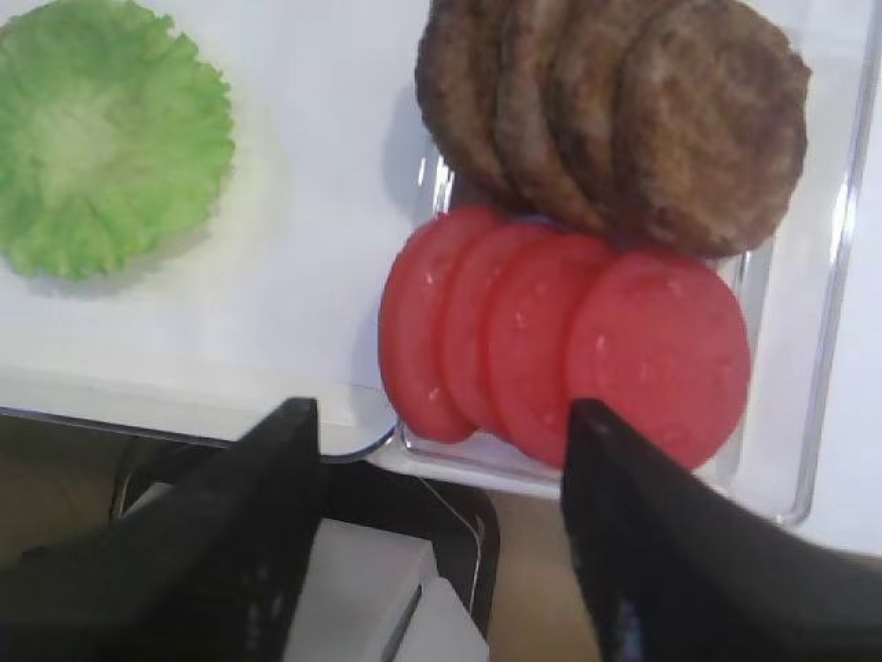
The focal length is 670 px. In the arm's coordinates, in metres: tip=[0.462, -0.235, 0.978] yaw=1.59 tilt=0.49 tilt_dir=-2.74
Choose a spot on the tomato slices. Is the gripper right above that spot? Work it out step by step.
Tomato slices: pixel (579, 338)
Spot straight below the gripper: (498, 410)
Offset right in the image: about 0.026 m
Offset up in the image: about 0.024 m
Image right, in the arm's axes = (cos(yaw), sin(yaw)) = (cos(1.59), sin(1.59)) = (-0.019, 1.000)
Image up, in the arm's axes = (-sin(yaw), cos(yaw)) = (-1.000, -0.019)
Move = offset right * image right + offset up * image up = 0.026 * (-0.019, 1.000) + 0.024 * (-1.000, -0.019) = (-0.024, 0.026) m
Target = tip + move = (0.462, -0.235) + (-0.024, 0.026) = (0.438, -0.209) m
Distance to move = sqrt((-0.024)^2 + 0.026^2) = 0.035 m
Lined up (within 0.02 m)? 0.035 >= 0.02, so no
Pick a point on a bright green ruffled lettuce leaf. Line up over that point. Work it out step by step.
Bright green ruffled lettuce leaf: pixel (104, 131)
Spot straight below the gripper: (498, 410)
Offset right in the image: about -0.162 m
Offset up in the image: about 0.106 m
Image right, in the arm's axes = (cos(yaw), sin(yaw)) = (cos(1.59), sin(1.59)) = (-0.019, 1.000)
Image up, in the arm's axes = (-sin(yaw), cos(yaw)) = (-1.000, -0.019)
Move = offset right * image right + offset up * image up = -0.162 * (-0.019, 1.000) + 0.106 * (-1.000, -0.019) = (-0.103, -0.164) m
Target = tip + move = (0.462, -0.235) + (-0.103, -0.164) = (0.359, -0.399) m
Distance to move = sqrt((-0.103)^2 + (-0.164)^2) = 0.194 m
Lined up to begin with (within 0.02 m)? 0.194 >= 0.02, so no
